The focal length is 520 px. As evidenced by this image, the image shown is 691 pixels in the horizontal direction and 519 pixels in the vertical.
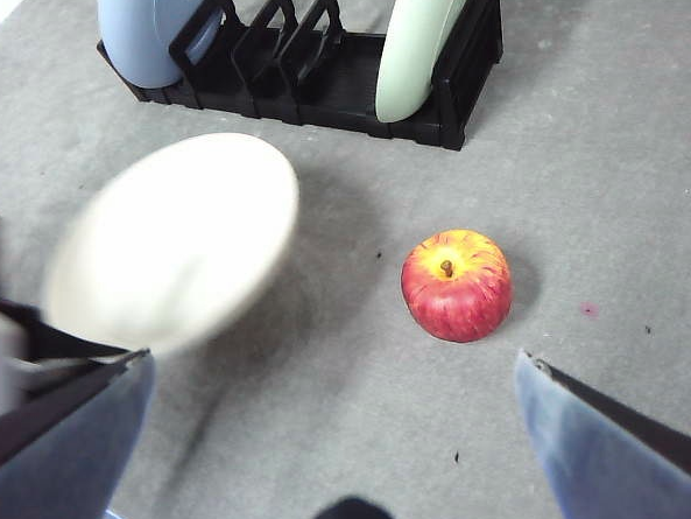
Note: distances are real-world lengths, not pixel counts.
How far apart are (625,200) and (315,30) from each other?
1.136 feet

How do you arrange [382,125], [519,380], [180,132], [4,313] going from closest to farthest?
[519,380] → [4,313] → [382,125] → [180,132]

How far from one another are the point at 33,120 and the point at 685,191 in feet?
2.356

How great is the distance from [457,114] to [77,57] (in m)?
0.562

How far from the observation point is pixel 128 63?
505 mm

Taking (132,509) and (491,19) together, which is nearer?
(132,509)

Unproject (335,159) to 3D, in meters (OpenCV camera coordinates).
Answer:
(-0.010, -0.094, 0.492)

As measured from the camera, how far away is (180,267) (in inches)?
16.42

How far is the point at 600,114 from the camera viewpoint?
0.429 meters

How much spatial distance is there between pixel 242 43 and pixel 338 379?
0.326 m

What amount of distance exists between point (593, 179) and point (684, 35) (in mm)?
165

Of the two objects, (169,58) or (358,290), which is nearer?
(358,290)

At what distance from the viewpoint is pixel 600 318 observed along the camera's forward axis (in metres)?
0.351

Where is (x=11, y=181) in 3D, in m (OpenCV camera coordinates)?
(-0.394, -0.092, 0.624)

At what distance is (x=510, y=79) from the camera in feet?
1.563

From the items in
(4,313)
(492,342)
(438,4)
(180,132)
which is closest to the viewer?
(4,313)

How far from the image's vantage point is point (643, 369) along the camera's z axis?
1.076 ft

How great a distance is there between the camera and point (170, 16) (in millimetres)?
509

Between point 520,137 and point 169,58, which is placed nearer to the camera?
point 520,137

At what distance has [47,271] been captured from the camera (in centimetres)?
53.1

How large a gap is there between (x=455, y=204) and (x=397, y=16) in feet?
0.512

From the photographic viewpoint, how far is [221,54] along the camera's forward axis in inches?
23.40

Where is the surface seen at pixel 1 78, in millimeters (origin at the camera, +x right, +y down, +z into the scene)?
(-490, -258, 753)
